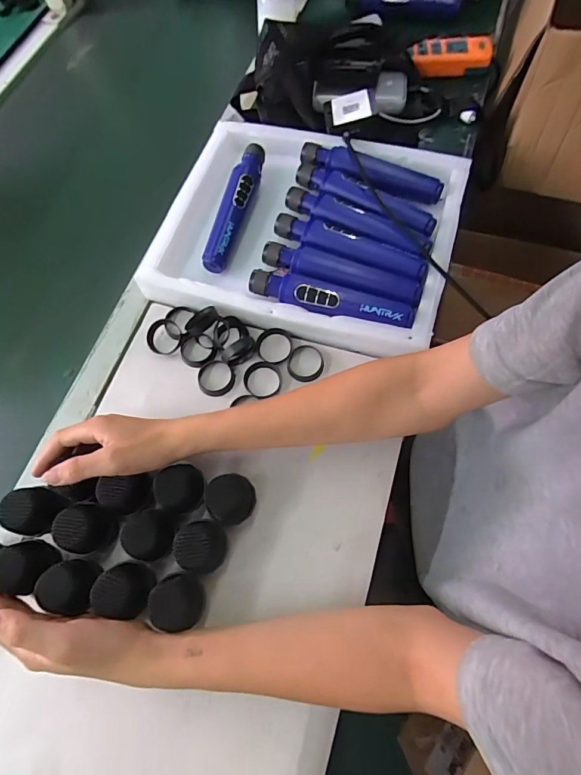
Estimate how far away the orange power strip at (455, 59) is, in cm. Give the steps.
Opposite edges: (410, 58), (493, 54)
True size ~ 13.0 cm
Apparent size = sqrt((493 - 410)**2 + (58 - 54)**2) = 83 px
Focal length ~ 410 px
Distance from the camera = focal length * true size / apparent size = 410 * 13.0 / 83 = 64.2 cm
